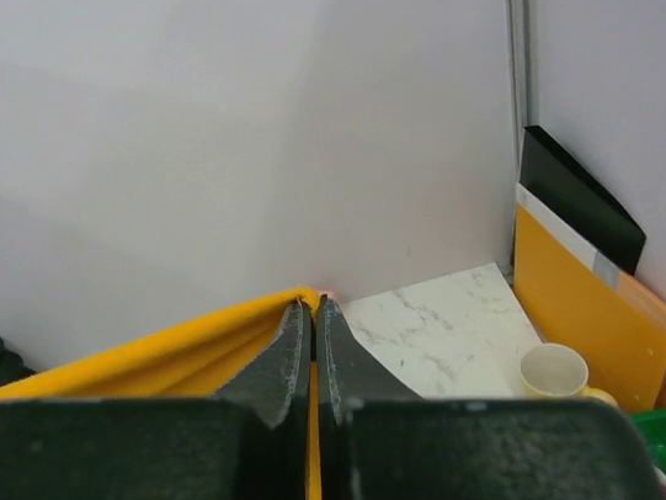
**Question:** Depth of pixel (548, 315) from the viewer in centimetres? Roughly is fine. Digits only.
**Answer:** 77

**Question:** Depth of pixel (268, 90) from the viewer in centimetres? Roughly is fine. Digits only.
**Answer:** 69

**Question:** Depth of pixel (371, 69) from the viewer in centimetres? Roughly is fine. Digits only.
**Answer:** 68

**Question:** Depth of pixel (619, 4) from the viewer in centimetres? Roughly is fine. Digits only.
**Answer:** 48

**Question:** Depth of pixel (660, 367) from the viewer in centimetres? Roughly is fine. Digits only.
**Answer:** 55

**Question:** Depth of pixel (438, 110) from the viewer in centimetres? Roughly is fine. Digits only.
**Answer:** 73

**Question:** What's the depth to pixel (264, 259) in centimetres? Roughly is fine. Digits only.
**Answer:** 87

